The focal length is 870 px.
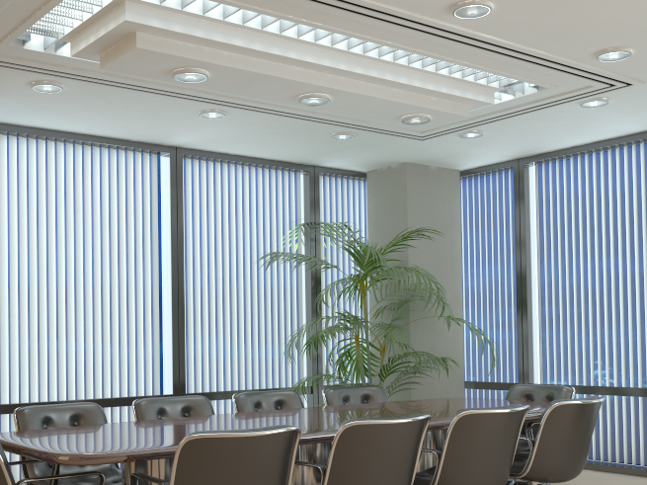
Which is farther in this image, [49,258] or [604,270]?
[604,270]

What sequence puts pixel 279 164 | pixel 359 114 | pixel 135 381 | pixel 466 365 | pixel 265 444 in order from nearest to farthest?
pixel 265 444
pixel 359 114
pixel 135 381
pixel 279 164
pixel 466 365

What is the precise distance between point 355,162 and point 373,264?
1204 mm

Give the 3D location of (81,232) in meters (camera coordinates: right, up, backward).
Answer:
(-2.09, 0.08, -7.48)

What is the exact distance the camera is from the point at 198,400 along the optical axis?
6.34 m

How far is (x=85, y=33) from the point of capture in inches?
197

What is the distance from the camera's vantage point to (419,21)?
16.4 feet

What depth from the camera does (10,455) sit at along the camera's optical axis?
22.7 ft

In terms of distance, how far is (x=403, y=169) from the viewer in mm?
9004

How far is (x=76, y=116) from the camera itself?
6.87m

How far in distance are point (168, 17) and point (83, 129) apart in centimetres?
281

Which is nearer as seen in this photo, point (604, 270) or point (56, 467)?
point (56, 467)

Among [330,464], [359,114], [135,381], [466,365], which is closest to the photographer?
[330,464]

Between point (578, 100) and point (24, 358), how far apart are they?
4824mm

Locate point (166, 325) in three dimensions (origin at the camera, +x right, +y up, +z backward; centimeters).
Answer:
(-144, -76, -790)

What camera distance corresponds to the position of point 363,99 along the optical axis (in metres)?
5.92

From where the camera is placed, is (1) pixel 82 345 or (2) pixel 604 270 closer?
(1) pixel 82 345

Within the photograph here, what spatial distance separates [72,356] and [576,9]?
479cm

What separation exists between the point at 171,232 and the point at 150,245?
0.75 ft

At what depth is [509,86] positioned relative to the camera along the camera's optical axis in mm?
6416

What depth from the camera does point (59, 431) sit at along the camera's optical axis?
4.96 m

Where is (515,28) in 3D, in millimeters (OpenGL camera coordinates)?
(1103, 1230, -5197)

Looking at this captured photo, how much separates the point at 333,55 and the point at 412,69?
0.67 metres
